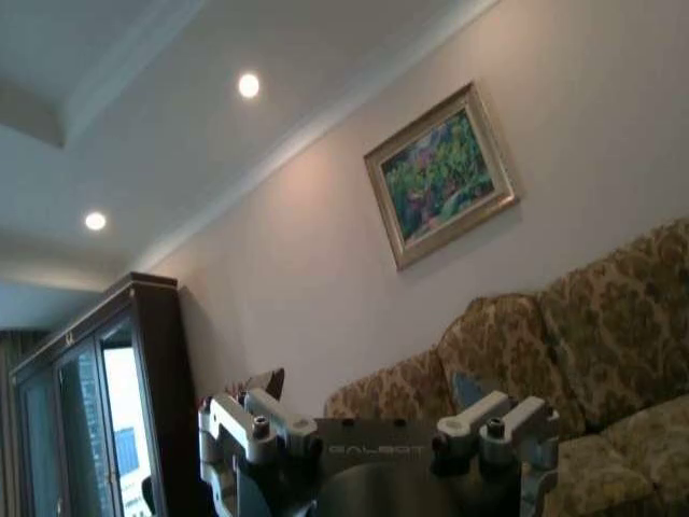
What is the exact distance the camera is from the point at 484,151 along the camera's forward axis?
2109mm

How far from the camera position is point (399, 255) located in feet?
7.345

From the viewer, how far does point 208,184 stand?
9.118ft

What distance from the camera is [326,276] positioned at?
95.35 inches

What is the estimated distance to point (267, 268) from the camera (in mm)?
2612

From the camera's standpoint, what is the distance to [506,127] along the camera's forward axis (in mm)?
2082

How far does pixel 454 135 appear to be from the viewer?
2182mm

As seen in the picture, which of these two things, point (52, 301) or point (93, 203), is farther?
point (52, 301)

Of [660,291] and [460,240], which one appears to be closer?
[660,291]

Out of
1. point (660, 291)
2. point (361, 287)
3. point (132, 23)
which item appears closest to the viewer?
point (660, 291)

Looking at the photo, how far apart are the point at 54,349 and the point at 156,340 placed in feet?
3.448

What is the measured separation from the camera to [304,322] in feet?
8.039

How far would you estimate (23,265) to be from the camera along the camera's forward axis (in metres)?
2.573

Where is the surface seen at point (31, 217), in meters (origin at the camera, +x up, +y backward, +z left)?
(0.250, -2.388, 2.180)

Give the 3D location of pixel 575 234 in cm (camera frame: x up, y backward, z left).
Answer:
(12.8, -189.5, -123.3)

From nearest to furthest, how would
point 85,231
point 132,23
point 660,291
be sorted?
1. point 660,291
2. point 132,23
3. point 85,231

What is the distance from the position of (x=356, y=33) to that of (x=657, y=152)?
5.592 feet

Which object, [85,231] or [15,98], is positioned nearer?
[15,98]

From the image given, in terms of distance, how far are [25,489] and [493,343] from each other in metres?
3.732

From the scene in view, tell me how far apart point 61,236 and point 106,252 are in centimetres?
39.2

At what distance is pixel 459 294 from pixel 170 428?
6.795 feet

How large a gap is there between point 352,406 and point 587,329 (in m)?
1.177

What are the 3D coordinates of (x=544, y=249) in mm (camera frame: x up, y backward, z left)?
(68, -1945, -1090)
